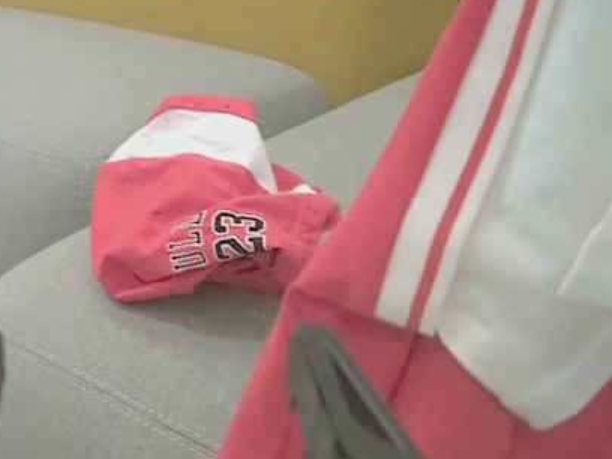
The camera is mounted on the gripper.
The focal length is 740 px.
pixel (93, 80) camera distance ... 958 mm
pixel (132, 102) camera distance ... 897 mm
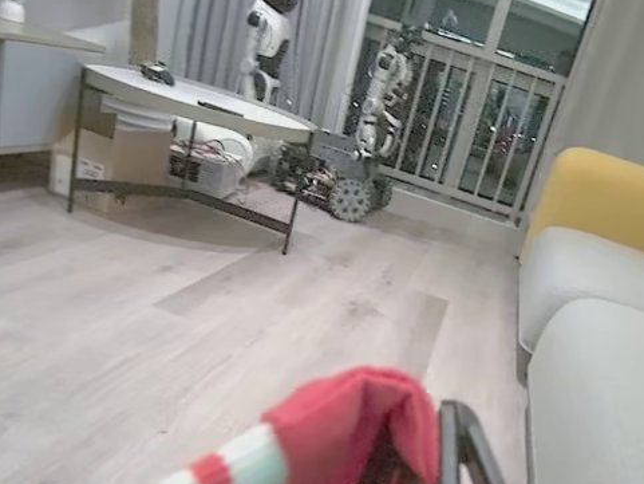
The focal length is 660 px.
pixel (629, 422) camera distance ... 931 mm
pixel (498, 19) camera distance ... 4014 mm
